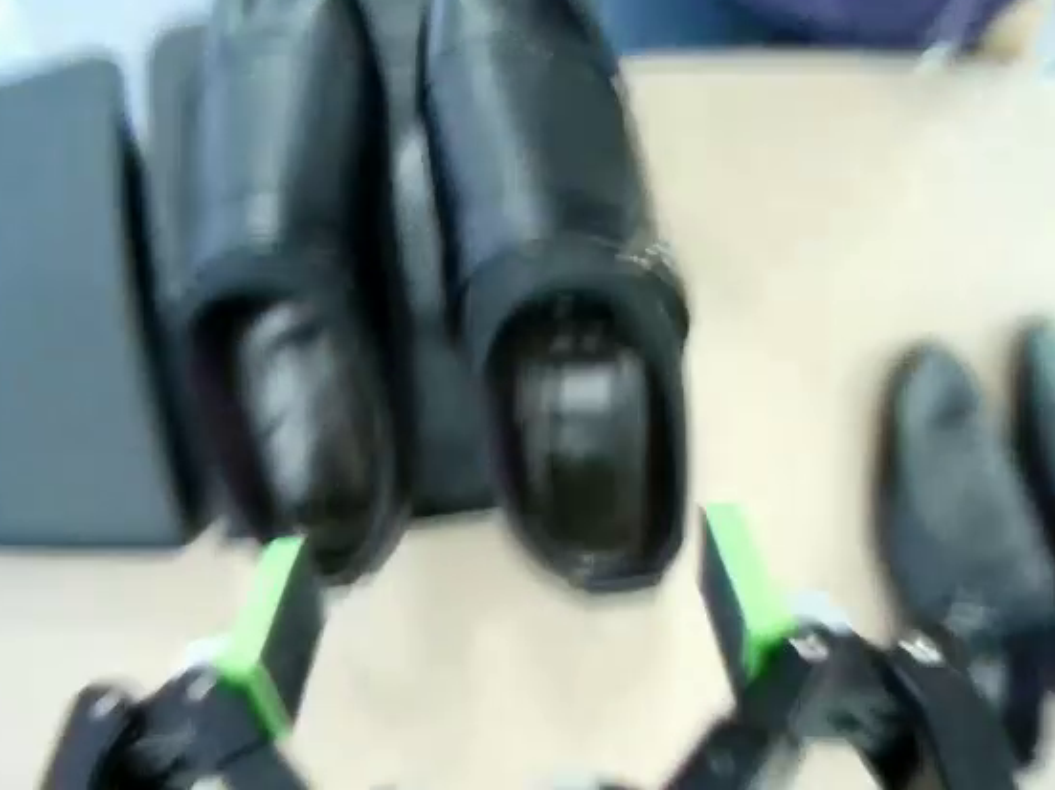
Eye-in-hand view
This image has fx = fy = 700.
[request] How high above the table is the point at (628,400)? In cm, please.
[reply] 16.4 centimeters
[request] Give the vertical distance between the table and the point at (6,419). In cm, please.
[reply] 8.1 centimeters
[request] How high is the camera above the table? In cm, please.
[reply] 37.3 centimeters
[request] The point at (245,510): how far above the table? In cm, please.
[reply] 14.1 centimeters
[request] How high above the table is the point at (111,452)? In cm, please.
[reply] 7.7 centimeters
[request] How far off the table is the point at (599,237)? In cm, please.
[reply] 17.8 centimeters
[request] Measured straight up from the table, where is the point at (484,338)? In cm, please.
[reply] 17.8 centimeters
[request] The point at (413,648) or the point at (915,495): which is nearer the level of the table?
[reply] the point at (413,648)
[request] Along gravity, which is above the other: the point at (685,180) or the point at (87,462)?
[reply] the point at (87,462)
